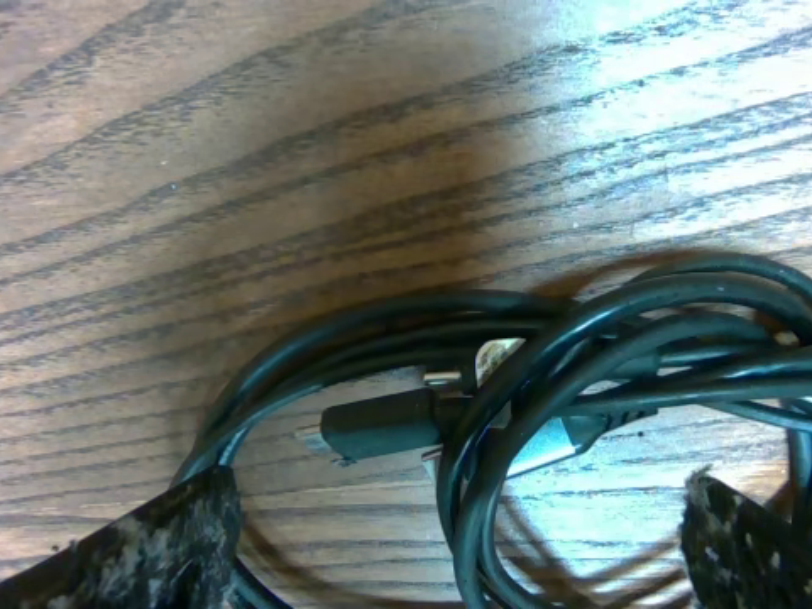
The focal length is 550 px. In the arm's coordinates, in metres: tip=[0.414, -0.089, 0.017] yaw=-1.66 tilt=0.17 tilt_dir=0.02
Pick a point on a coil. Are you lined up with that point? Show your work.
Coil: pixel (636, 366)
Where the gripper would land: (464, 471)
Offset right in the picture ≈ 0.030 m
Offset up in the picture ≈ 0.021 m
Picture right, in the arm's axes = (cos(yaw), sin(yaw)) = (cos(-1.66), sin(-1.66)) = (-0.089, -0.996)
Picture up, in the arm's axes = (-sin(yaw), cos(yaw)) = (0.996, -0.089)
Move = offset right × picture right + offset up × picture up = 0.030 × (-0.089, -0.996) + 0.021 × (0.996, -0.089) = (0.018, -0.032) m
Target = tip + move = (0.414, -0.089) + (0.018, -0.032) = (0.432, -0.121) m
Distance to move = √(0.018² + (-0.032)²) = 0.037 m
Lined up (within 0.02 m)? 0.037 ≥ 0.02, so no
